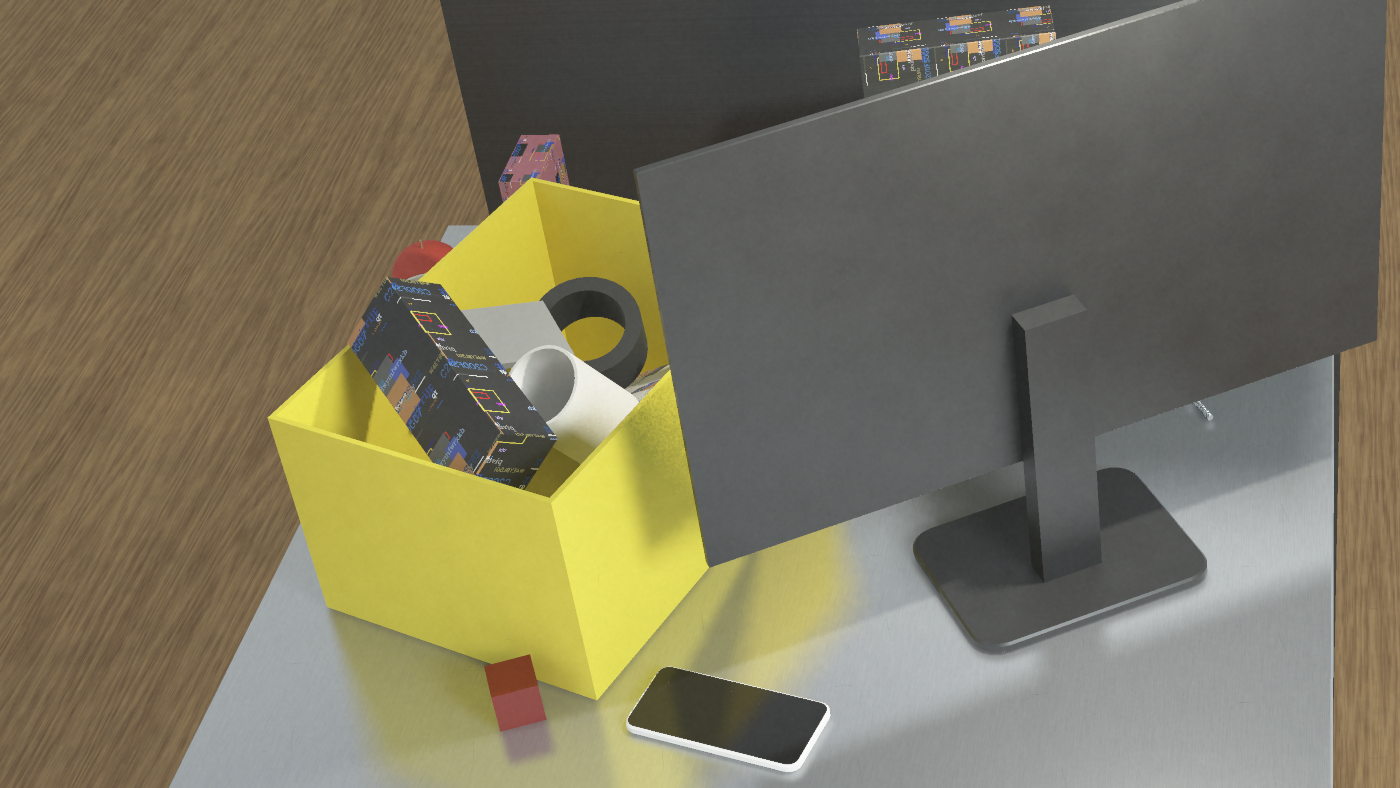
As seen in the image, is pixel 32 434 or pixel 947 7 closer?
pixel 947 7

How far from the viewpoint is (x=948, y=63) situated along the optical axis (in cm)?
225.0

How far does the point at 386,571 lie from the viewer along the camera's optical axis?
2.14 m

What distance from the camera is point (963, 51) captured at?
2242 millimetres

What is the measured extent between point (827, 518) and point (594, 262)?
18.33 inches

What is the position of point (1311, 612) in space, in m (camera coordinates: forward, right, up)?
(2.045, 0.512, -0.183)

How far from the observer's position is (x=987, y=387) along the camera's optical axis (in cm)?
199.9

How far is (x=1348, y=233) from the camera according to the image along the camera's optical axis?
6.693ft

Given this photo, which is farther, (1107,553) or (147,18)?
(147,18)

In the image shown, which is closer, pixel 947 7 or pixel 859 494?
pixel 859 494

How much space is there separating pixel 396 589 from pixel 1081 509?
23.60 inches

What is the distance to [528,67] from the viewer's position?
2753 mm

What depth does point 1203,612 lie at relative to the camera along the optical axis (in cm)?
206.4

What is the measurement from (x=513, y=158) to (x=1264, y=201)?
819 millimetres

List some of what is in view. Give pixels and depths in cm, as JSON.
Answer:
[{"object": "mug", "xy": [587, 403], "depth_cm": 207.8}, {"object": "box", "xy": [449, 384], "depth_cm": 204.6}]

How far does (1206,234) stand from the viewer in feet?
6.53

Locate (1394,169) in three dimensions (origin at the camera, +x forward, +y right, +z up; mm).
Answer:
(4214, 1197, 387)

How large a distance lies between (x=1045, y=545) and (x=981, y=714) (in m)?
0.17
